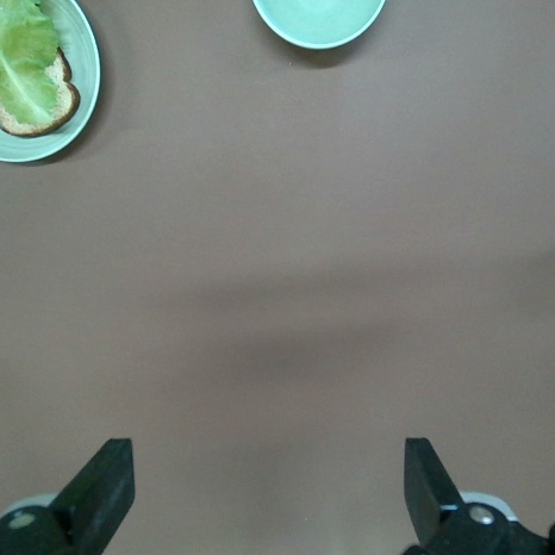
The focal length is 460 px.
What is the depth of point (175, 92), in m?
0.51
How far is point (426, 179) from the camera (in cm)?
52.5
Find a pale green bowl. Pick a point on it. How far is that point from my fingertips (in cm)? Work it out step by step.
Where the fingertips would meet: at (270, 448), depth ≈ 16.4 cm
Pale green bowl: at (315, 16), depth ≈ 48.0 cm
Forward = object depth − fingertip depth = 48.0 − 16.4 = 31.6 cm
Right of the fingertips ≈ 2.7 cm
Down from the fingertips ≈ -33.3 cm
Distance = √(forward² + right² + down²) = √(31.6² + 2.7² + (-33.3)²) = 46.0 cm
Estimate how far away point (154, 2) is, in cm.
48.8
